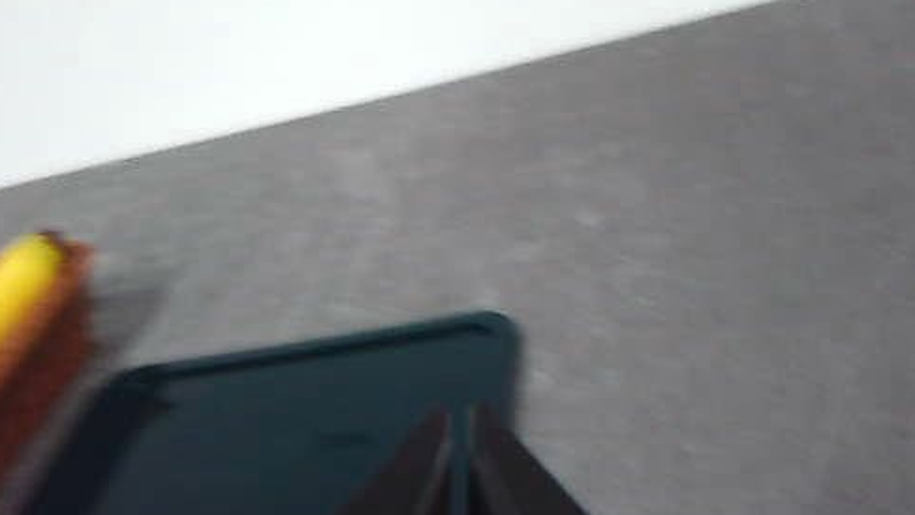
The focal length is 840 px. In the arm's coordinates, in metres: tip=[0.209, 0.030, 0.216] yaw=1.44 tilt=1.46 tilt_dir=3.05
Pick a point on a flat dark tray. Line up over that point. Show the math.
Flat dark tray: pixel (271, 459)
Spot straight below the gripper: below the image
Gap right in the image ~ -0.161 m
Gap up in the image ~ 0.230 m
Image right, in the arm's axes = (cos(yaw), sin(yaw)) = (cos(1.44), sin(1.44)) = (0.130, 0.991)
Image up, in the arm's axes = (-sin(yaw), cos(yaw)) = (-0.991, 0.130)
Move = gap right * image right + gap up * image up = -0.161 * (0.130, 0.991) + 0.230 * (-0.991, 0.130) = (-0.249, -0.130) m
Target = tip + move = (0.209, 0.030) + (-0.249, -0.130) = (-0.040, -0.100) m
Length of the move = sqrt((-0.249)**2 + (-0.130)**2) = 0.281 m
Lined up before moving (within 0.02 m)? 0.281 >= 0.02, so no
